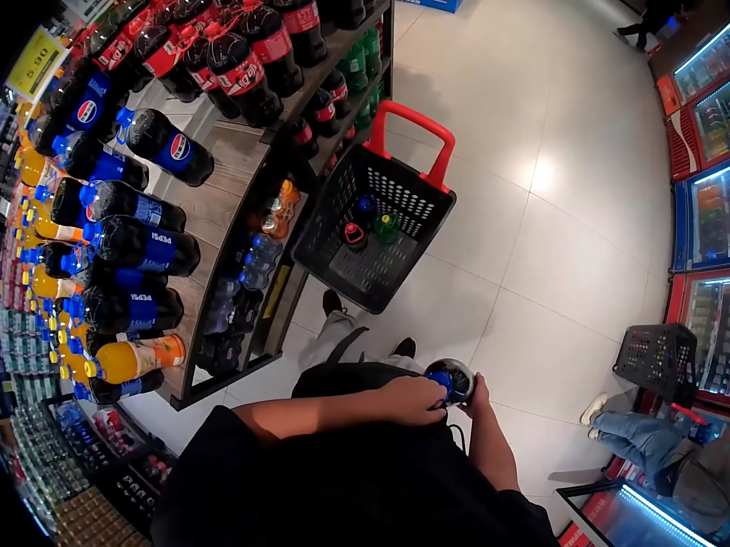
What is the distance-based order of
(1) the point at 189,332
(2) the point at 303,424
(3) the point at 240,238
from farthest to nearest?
(3) the point at 240,238, (1) the point at 189,332, (2) the point at 303,424

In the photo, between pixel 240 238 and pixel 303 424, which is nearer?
pixel 303 424

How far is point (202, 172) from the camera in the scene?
599 millimetres

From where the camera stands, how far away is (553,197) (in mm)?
1357

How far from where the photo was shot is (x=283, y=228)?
0.934 meters

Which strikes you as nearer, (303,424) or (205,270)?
(303,424)

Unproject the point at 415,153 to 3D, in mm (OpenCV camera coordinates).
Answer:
(285, -707, 1525)

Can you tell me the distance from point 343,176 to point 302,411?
795 mm

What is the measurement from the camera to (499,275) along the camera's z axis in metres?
1.352

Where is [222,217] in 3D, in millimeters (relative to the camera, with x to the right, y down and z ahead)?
(-348, -136, 612)

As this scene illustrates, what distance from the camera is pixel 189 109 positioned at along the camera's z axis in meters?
0.552

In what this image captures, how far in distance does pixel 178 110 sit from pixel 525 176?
1663mm

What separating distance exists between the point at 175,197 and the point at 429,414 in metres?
0.784

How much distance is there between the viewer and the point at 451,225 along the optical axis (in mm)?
1373

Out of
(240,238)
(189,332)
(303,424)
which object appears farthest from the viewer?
(240,238)

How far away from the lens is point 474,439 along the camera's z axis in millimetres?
477

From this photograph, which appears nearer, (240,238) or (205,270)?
(205,270)

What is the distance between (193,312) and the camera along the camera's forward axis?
0.591m

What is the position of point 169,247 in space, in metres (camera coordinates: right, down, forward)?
(-0.416, -0.055, 0.486)

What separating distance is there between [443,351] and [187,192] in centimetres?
129.5

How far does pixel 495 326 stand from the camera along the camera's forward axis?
1.361 m

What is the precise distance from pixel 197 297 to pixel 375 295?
0.851 metres

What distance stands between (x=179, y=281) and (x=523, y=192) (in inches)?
64.29
